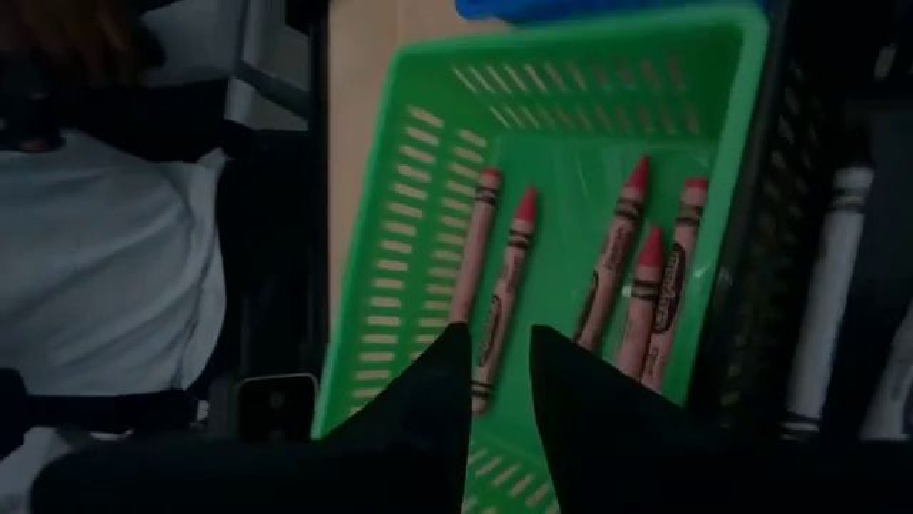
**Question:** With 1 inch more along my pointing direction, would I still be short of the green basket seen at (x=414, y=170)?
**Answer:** Yes.

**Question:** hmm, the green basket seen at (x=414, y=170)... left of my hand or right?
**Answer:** Left.

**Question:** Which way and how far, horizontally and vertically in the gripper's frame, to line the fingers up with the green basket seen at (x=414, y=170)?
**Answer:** Left 0.028 m, up 0.026 m.

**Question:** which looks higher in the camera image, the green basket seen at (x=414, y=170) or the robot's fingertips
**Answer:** The green basket seen at (x=414, y=170).

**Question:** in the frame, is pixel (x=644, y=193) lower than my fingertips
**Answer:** No.

